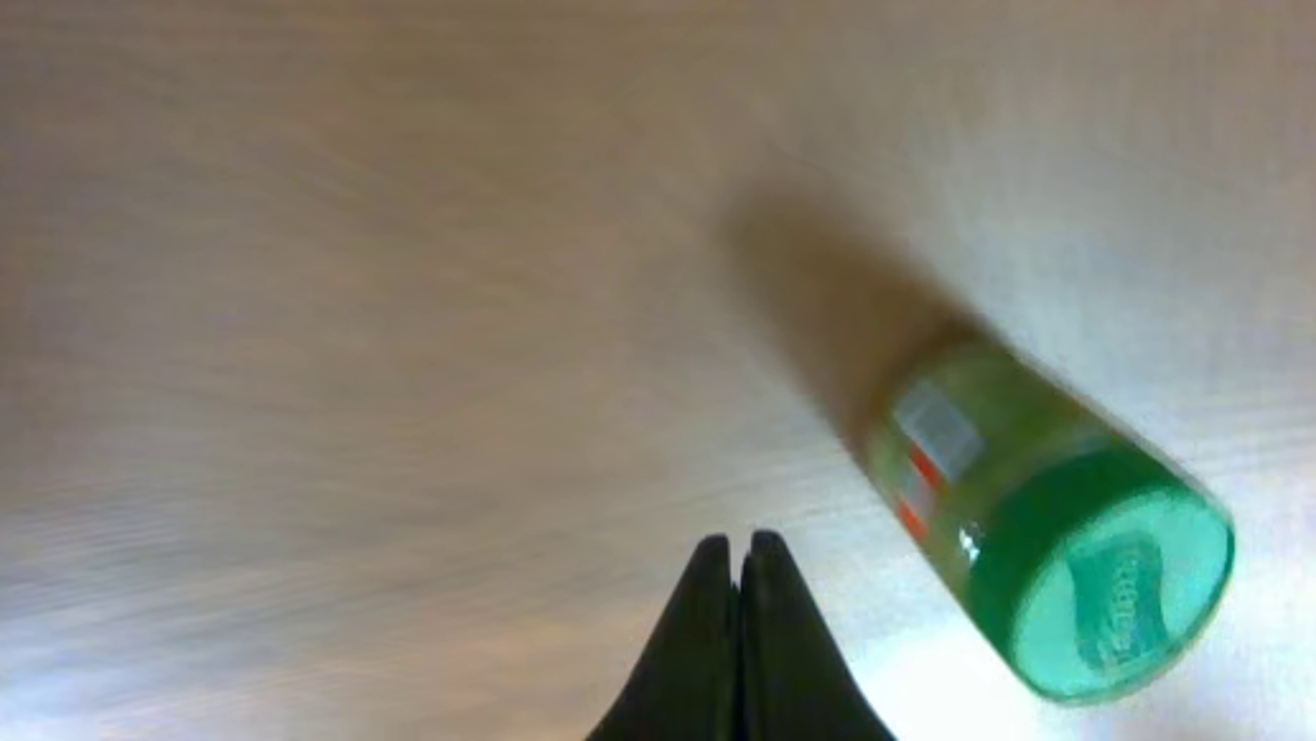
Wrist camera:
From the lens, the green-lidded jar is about 0.19 m away.
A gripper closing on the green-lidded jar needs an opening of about 0.06 m.
